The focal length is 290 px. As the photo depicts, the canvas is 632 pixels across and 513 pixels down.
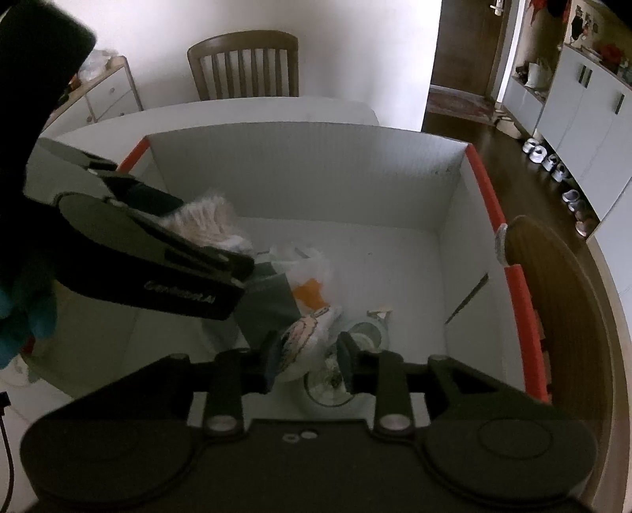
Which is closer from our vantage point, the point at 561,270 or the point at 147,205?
the point at 147,205

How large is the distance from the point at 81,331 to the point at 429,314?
10.52 inches

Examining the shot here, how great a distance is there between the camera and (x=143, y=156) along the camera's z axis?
0.212 metres

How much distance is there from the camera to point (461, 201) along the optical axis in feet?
0.667

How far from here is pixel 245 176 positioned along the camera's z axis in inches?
9.73

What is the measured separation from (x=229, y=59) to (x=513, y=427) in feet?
4.125

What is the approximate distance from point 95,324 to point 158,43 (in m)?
1.250

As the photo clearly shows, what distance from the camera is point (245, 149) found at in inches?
8.81

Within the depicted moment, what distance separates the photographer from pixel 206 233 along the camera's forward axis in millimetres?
188

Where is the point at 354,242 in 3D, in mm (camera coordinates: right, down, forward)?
(40, -25, 268)

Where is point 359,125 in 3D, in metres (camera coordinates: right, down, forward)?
(0.035, -0.106, 0.195)

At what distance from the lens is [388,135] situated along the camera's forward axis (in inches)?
7.75

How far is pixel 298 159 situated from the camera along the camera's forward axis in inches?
8.97

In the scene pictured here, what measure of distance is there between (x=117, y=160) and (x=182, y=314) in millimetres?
439

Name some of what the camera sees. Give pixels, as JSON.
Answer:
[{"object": "small glass jar", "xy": [330, 389]}, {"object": "dark grey pouch", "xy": [269, 312]}]

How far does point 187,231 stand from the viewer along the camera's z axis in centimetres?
18.6

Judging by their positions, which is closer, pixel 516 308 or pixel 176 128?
pixel 516 308

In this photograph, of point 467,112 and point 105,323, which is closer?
point 105,323
